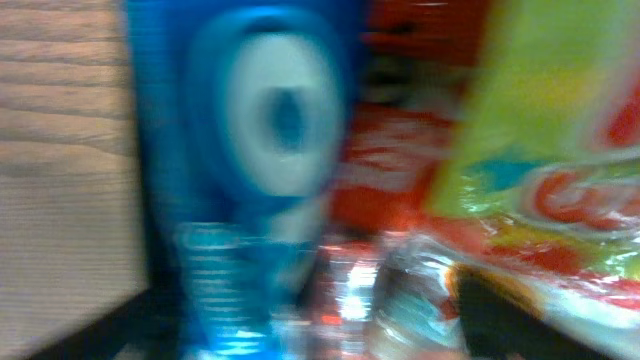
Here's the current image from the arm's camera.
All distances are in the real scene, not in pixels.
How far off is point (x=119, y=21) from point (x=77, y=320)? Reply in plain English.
Straight line: 18.0 centimetres.
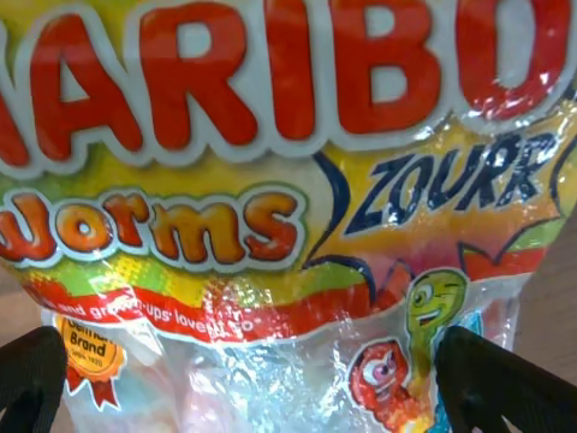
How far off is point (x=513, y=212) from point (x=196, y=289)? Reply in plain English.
Straight line: 6.2 centimetres.
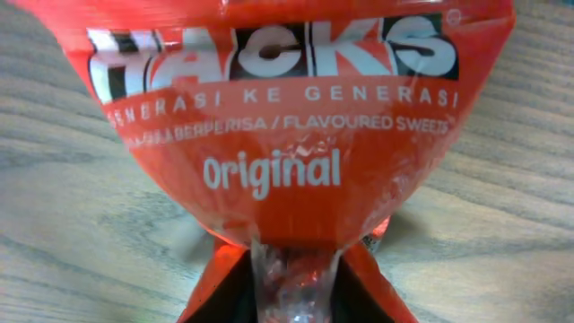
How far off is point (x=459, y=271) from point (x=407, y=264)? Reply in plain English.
Straight line: 2.6 centimetres.
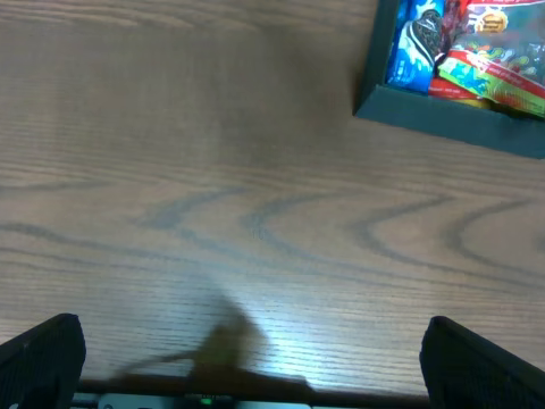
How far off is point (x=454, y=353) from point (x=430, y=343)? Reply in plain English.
Straight line: 1.1 centimetres.
